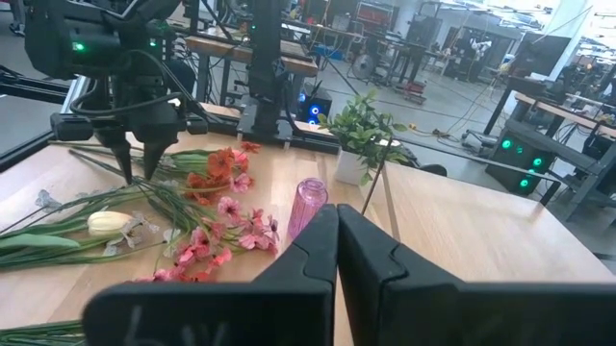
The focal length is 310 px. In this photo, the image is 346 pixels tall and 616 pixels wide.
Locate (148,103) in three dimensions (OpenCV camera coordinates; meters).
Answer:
(-0.189, -0.081, 0.371)

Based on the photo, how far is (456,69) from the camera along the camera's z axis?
4.42m

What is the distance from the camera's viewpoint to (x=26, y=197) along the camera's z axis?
1.303 feet

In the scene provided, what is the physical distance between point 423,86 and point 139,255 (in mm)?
4821

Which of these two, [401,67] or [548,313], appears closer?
[548,313]

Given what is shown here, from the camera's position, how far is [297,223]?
43.3cm

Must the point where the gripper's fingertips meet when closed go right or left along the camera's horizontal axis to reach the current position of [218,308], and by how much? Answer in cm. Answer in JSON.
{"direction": "left", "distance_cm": 2.0}

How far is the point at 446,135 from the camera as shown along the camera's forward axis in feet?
12.49

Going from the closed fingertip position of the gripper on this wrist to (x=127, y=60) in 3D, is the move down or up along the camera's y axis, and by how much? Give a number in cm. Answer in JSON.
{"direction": "up", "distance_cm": 14.6}

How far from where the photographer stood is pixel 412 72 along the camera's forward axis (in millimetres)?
4544

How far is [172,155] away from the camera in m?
0.56

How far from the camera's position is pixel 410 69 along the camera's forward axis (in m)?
4.53

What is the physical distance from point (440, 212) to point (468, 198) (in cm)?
6.5

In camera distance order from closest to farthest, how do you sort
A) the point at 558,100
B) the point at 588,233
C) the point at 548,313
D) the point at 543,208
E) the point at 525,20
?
the point at 548,313, the point at 543,208, the point at 588,233, the point at 558,100, the point at 525,20

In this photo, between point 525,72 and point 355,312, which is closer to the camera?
point 355,312

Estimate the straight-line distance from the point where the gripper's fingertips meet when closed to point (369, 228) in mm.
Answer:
25

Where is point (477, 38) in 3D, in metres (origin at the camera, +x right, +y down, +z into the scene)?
(2.317, -1.803, 4.222)

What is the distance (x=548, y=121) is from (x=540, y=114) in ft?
0.34

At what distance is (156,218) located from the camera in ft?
1.36

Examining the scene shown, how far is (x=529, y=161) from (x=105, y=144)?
3556mm

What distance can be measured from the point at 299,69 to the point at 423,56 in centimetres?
323.1

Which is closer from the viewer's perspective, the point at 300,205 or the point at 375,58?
the point at 300,205

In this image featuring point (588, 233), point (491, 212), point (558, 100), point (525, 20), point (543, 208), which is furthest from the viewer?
point (525, 20)

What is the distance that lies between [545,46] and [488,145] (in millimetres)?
1193

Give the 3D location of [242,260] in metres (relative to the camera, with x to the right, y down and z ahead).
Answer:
(-0.081, 0.110, 0.384)

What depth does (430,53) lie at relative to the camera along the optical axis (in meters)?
4.42

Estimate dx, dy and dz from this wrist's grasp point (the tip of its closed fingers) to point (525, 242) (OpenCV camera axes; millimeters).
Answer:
(183, 45, 166)
